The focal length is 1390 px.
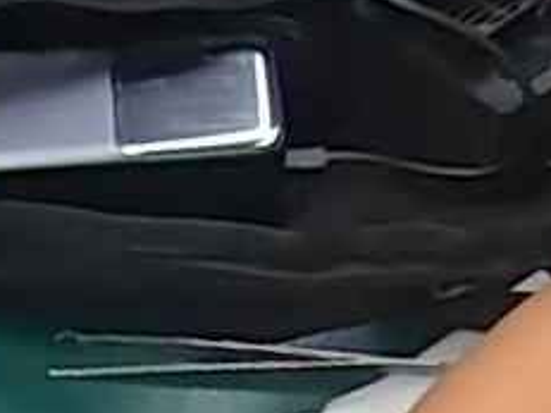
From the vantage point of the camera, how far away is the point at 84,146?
0.457 m

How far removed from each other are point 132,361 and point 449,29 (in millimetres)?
156

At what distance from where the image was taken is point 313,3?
488 mm

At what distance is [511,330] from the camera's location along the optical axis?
1.348 feet

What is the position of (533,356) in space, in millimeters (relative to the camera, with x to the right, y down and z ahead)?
(72, 42, 395)

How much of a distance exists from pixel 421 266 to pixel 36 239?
0.388ft

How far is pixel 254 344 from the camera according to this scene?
465 mm

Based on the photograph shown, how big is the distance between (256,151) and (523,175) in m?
0.097

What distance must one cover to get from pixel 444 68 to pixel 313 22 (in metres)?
0.051

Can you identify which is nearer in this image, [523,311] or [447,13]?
[523,311]

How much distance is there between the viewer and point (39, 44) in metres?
0.474

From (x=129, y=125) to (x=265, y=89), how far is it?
0.049 meters

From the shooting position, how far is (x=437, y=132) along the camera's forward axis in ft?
1.591

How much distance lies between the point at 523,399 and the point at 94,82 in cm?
18.8

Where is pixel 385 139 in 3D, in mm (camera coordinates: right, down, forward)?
(38, -23, 486)

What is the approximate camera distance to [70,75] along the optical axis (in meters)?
0.483

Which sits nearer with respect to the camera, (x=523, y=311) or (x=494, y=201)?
(x=523, y=311)

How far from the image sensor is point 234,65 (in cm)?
47.7

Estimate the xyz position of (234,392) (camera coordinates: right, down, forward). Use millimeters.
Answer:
(-13, 62, 462)

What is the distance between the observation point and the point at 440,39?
0.484m
